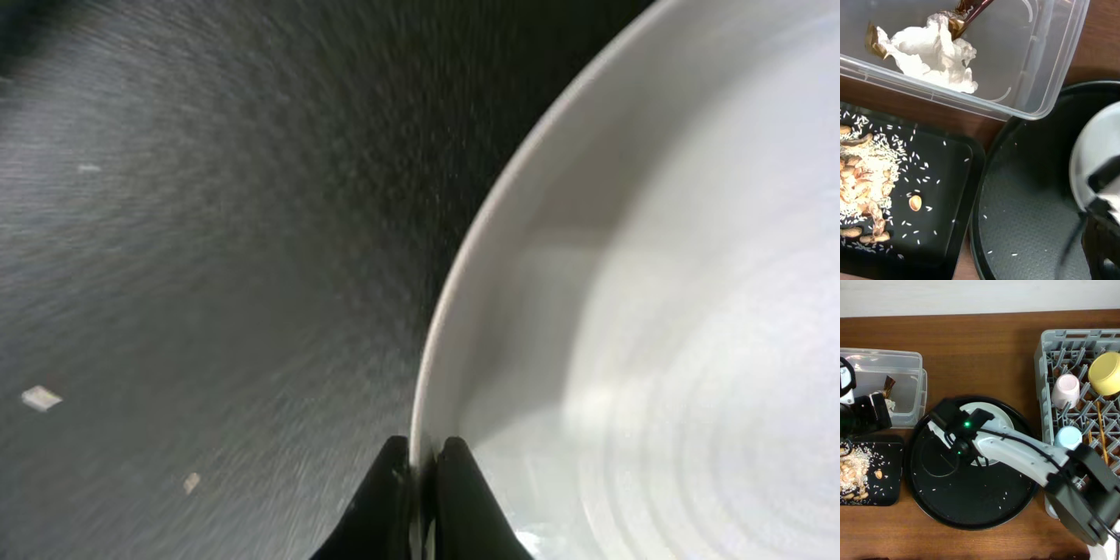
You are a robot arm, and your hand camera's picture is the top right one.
what depth is point (981, 14) at
In cm, please. Spell it out. -> Thirty-three centimetres.
In this picture, how far from the camera is the white napkin @ (931, 50) (cm)? Spell it out. -> Twenty-six centimetres.
From where this photo was taken, how far away is point (1002, 253) (cm)? Spell it out. -> Thirty-four centimetres.
Point (903, 203) — depth (cm)? Spell it out. -> Thirty-two centimetres.
Range to point (992, 255) (cm)? Spell it out. -> Thirty-four centimetres.
Tell me the distance between the camera and point (1105, 133). In cm, please. Spell it out. -> Thirty-six centimetres.
